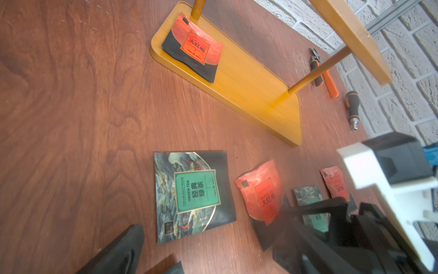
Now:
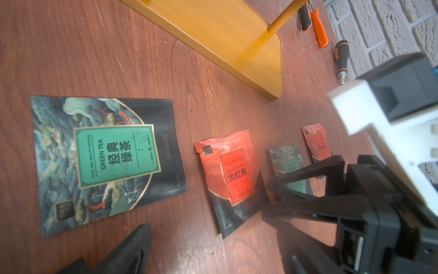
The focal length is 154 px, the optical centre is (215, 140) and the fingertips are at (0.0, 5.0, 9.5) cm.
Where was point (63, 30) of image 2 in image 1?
[167, 109]
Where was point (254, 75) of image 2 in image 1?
[280, 128]
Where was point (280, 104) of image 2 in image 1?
[300, 150]
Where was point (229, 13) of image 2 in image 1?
[260, 83]
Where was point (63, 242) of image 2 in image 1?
[166, 249]
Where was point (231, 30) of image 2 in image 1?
[262, 96]
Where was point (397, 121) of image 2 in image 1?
[396, 186]
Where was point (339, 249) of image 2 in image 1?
out of view
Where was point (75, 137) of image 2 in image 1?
[175, 179]
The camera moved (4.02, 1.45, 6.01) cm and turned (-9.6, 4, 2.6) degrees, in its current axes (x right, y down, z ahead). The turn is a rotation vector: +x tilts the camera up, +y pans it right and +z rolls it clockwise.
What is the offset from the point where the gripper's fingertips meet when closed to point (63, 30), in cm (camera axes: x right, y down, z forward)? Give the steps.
Match in image 1: (167, 109)
Lens distortion: small
Without the rotation = (167, 109) rotated by (9.6, -4, -2.6) degrees = (150, 82)
Shift in x = 150 - 63 = 87 px
Pixels from centre = 150 - 215 = -65 px
Depth = (focal length × move right - pixels from centre × move ahead) / shift = (154 × 4.02 - (-65) × 6.01) / 87 = (619.08 - (-390.65)) / 87 = 1009.73 / 87 = 11.6 cm
Right of the camera ≈ -11.5 cm
Down from the camera ≈ -7.9 cm
From the fingertips = (right, down, depth) - fingertips = (-11.5, -7.9, 11.6) - (0.0, 5.0, 9.5) = (-11.5, -12.9, 2.1) cm
Between the fingers? no
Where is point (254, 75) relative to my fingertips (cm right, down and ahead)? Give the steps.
Match in image 1: (280, 128)
Lens distortion: small, but non-square pixels can throw off triangulation
Estimated depth ≈ 21.4 cm
Right of the camera ≈ 5.4 cm
Down from the camera ≈ -8.6 cm
From the fingertips = (right, down, depth) - fingertips = (5.4, -8.6, 21.4) - (0.0, 5.0, 9.5) = (5.4, -13.6, 11.9) cm
Between the fingers? no
